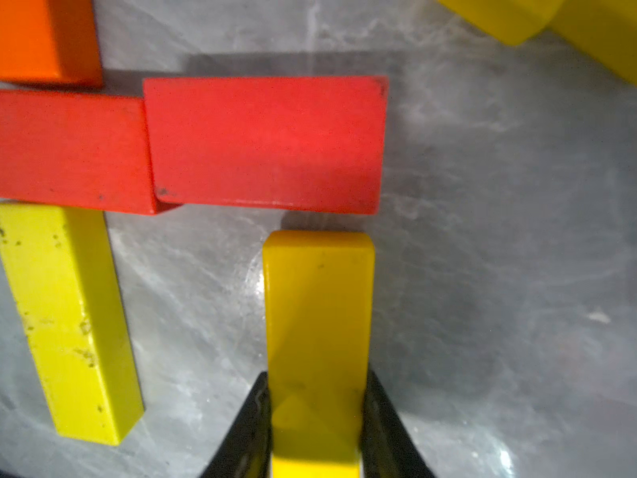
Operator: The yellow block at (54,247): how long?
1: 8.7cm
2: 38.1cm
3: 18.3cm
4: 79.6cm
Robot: 1
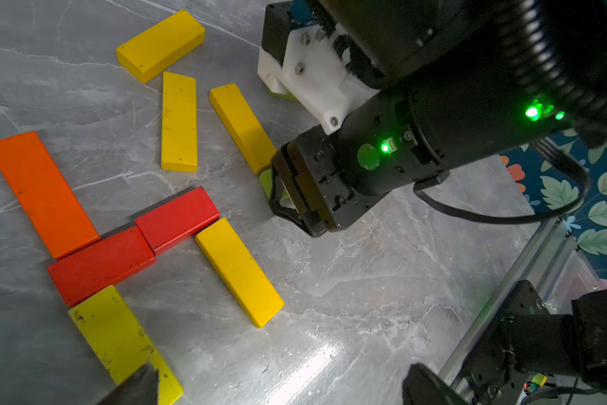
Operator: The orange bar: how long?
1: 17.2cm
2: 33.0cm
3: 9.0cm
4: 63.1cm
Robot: 3
